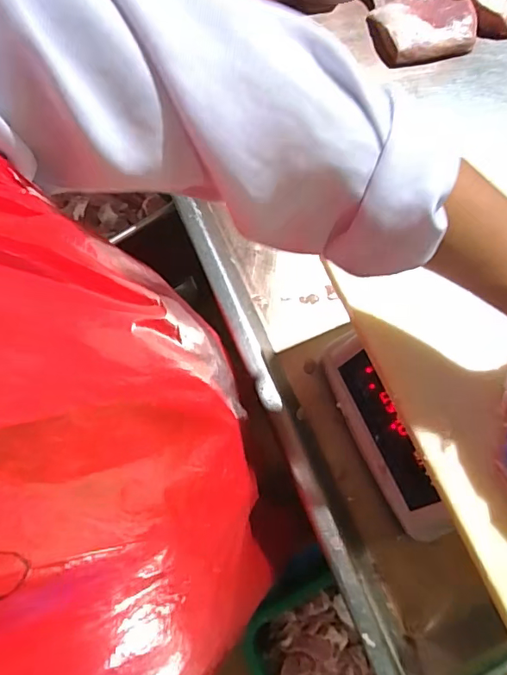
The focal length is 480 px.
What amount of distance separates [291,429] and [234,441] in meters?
0.199

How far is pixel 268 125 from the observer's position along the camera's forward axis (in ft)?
0.744

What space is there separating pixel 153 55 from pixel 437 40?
756 millimetres

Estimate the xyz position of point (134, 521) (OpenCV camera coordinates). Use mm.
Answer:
(-57, 87, 254)

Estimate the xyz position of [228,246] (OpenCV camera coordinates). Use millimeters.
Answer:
(-35, -131, 680)

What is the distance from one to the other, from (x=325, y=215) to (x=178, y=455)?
16.5 cm

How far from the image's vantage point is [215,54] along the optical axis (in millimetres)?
203

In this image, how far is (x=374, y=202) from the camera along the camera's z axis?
10.13 inches

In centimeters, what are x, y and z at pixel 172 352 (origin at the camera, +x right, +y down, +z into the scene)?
(-5.2, 0.7, 32.0)

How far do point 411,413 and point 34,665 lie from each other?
1.027 feet

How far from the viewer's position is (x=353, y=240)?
0.285 meters

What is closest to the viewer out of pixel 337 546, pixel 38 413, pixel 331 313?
pixel 38 413

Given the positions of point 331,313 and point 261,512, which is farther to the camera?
point 261,512

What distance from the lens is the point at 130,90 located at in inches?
7.85

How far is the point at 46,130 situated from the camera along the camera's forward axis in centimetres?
20.7

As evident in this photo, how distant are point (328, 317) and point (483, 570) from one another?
340 mm

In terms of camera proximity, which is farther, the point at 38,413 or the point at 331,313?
the point at 331,313

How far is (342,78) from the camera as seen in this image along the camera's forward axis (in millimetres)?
241

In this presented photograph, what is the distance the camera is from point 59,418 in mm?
222

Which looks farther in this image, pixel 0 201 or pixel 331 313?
pixel 331 313

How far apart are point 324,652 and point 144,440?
759 millimetres

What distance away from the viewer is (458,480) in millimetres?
399

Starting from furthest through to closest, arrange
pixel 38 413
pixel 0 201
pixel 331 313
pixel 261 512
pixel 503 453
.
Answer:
pixel 261 512, pixel 331 313, pixel 503 453, pixel 38 413, pixel 0 201
